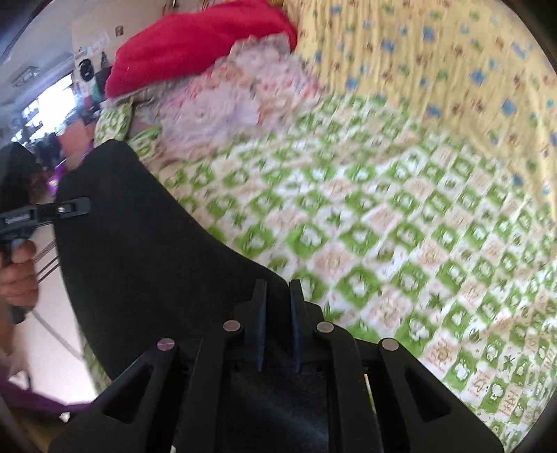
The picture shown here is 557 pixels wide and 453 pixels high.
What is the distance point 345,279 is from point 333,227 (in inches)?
2.74

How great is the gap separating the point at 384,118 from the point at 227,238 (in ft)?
1.276

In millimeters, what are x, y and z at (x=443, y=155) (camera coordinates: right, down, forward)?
(291, -129, 274)

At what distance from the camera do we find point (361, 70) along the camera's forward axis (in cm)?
35.7

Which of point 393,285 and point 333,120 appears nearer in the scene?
point 393,285

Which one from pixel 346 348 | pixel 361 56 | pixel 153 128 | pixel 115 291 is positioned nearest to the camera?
pixel 346 348

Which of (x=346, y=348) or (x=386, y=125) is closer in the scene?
(x=346, y=348)

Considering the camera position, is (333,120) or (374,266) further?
(333,120)

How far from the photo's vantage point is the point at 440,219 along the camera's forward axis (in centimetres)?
23.8

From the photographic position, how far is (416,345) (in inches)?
5.96

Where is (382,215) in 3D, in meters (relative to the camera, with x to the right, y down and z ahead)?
(0.138, -0.019, 0.256)

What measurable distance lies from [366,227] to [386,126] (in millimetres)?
252

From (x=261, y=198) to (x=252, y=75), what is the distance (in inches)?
12.89

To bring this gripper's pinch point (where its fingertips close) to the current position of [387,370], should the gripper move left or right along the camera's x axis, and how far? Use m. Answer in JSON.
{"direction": "right", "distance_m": 0.035}

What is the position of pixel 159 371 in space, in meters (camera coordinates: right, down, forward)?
(-0.036, 0.044, 0.049)

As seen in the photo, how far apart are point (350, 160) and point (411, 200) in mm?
119

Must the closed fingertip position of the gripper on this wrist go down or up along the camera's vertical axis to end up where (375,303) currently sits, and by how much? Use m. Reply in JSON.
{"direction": "down", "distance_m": 0.037}

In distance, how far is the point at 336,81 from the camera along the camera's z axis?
1.366ft

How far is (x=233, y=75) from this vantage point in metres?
0.391

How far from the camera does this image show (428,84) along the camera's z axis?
0.880ft

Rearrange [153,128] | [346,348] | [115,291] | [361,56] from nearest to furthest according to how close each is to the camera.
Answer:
[346,348]
[115,291]
[361,56]
[153,128]

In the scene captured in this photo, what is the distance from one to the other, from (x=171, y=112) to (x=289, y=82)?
277 mm

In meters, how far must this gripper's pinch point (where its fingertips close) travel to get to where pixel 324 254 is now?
0.115

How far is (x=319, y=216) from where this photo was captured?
0.266m

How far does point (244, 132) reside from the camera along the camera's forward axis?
16.02 inches

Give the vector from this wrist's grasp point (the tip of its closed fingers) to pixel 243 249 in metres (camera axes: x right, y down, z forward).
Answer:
(-0.039, -0.014, 0.116)

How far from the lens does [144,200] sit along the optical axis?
14.5cm
